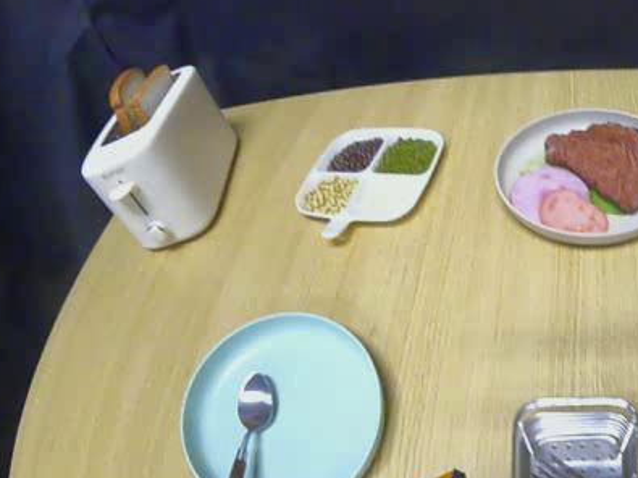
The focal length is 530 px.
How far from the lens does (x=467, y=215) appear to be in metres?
0.53

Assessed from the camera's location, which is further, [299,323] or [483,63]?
[483,63]

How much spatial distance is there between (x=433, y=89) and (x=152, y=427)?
0.63 metres

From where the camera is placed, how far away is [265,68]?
93.7 centimetres

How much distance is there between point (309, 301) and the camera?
54.7 cm

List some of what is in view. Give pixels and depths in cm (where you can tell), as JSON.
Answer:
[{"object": "blue plate", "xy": [285, 435], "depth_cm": 44.1}, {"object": "wire holder", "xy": [575, 470]}]

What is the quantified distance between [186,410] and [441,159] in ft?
1.41

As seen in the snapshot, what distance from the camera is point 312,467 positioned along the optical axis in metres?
0.41

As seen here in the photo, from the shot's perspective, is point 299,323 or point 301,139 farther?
point 301,139

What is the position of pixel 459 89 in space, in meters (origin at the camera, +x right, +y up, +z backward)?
(0.189, 0.250, -0.725)

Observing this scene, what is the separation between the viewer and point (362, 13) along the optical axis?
0.76m

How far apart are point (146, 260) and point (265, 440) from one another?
38.1 cm

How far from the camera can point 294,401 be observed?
0.46m

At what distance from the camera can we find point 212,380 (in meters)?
0.50

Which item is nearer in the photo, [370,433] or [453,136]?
[370,433]

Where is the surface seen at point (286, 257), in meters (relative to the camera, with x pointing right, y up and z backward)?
(-0.038, -0.023, -0.608)

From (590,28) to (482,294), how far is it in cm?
48.2

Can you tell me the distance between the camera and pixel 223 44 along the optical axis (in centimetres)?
92.3
